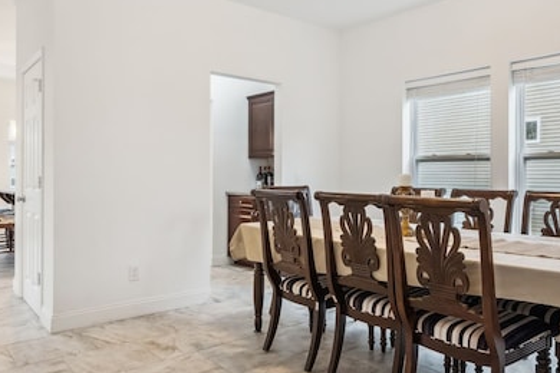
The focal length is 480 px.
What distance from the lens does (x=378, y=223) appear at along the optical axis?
3.38 meters

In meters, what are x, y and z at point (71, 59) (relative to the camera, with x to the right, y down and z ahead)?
(-1.45, -0.89, 3.39)

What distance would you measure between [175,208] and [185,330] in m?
1.00

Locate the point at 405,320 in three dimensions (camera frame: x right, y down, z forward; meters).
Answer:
(0.56, 0.59, 2.12)

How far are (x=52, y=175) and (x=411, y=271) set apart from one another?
2.51m

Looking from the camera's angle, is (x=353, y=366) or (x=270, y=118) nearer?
(x=353, y=366)

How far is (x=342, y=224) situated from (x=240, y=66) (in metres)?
2.45

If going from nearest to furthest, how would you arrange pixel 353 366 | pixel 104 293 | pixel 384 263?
1. pixel 384 263
2. pixel 353 366
3. pixel 104 293

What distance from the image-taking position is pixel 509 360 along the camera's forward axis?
1869 millimetres

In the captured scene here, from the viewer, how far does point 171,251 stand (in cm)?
391

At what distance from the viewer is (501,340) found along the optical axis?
1.82 meters

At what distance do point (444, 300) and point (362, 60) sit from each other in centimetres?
344

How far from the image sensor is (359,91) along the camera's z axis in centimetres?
492

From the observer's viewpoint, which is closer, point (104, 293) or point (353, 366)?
point (353, 366)

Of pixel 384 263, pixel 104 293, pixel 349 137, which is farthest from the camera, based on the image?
pixel 349 137

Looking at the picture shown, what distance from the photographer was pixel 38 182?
3713 millimetres

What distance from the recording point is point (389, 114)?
4630mm

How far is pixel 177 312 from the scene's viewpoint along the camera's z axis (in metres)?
3.83

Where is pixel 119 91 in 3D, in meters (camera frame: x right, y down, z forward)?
(-1.19, -0.71, 3.61)

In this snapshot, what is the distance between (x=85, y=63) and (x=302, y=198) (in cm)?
201

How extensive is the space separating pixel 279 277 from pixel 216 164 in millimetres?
3062

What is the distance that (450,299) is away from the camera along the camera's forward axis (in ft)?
6.29

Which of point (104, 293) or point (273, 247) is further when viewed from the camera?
point (104, 293)
